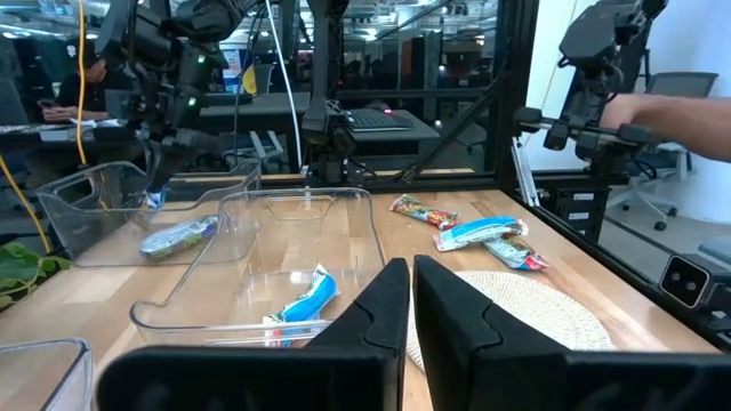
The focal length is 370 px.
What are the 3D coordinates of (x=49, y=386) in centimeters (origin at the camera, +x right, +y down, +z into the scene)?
(-26.3, 14.6, 30.2)

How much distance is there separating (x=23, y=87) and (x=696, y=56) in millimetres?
4719

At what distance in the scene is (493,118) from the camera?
0.766 meters

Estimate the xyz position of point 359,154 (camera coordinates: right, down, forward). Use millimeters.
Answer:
(-28, -160, 1078)

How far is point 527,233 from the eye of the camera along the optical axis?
583mm

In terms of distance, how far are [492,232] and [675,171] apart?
10.306 feet

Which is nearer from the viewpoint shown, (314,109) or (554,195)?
(314,109)

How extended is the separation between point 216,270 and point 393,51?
280.7cm

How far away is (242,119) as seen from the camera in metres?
1.054

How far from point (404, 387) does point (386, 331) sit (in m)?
0.268

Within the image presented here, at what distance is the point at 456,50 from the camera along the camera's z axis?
119.31 inches

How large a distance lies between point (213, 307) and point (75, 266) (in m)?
0.267

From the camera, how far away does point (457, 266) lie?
0.484m

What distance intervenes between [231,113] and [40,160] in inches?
67.26

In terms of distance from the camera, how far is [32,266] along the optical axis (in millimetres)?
441

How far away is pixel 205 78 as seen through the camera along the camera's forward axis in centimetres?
50.8

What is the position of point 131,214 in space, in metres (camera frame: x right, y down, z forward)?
(-0.305, 0.006, 0.473)

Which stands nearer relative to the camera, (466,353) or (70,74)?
(466,353)

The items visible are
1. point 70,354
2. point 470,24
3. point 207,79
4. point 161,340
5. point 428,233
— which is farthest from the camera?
point 470,24

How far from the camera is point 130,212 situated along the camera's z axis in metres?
0.471

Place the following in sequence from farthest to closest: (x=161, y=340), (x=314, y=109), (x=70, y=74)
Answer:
(x=70, y=74) → (x=314, y=109) → (x=161, y=340)

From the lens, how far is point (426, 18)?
2.882 meters

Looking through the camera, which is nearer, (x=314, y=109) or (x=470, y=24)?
(x=314, y=109)
